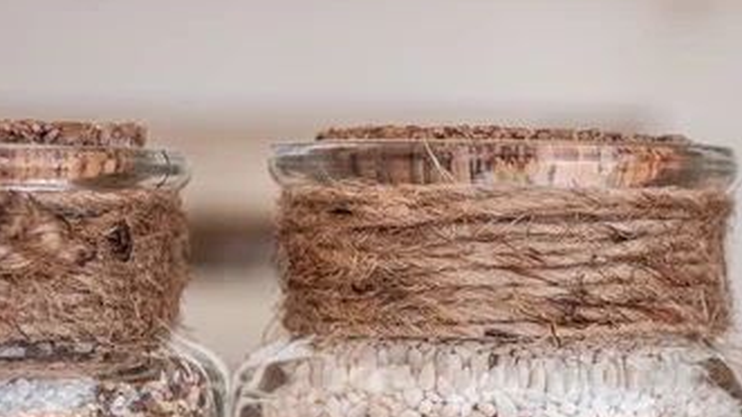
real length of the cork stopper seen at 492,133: 0.05 m
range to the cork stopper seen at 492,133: 0.34 m
